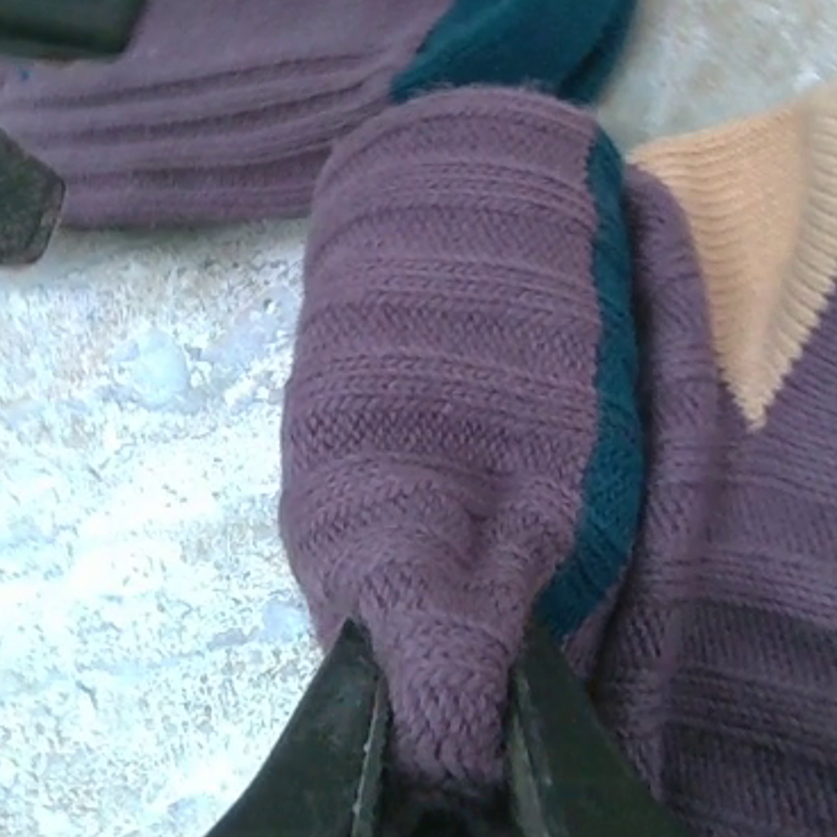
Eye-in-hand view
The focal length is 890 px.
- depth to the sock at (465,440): 9.2cm
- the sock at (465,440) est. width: 3.9cm
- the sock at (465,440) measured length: 7.7cm
